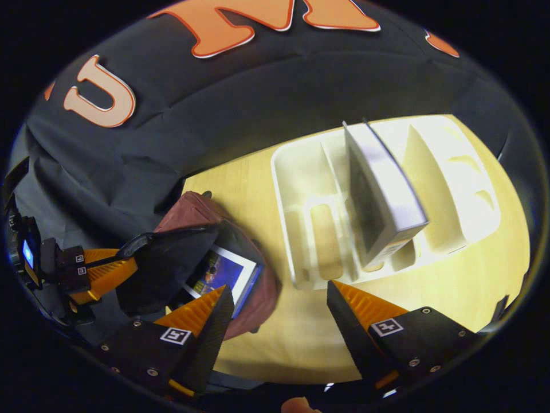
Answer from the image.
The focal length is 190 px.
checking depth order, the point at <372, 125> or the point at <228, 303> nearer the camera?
the point at <228, 303>

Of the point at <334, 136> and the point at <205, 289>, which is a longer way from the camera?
the point at <205, 289>

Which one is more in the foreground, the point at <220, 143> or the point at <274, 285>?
the point at <274, 285>

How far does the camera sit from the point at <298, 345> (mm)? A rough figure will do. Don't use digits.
two hundred sixty-eight millimetres

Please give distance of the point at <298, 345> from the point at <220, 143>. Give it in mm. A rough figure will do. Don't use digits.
six hundred eighteen millimetres

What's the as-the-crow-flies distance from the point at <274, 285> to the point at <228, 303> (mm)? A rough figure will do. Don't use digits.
two hundred twenty-seven millimetres

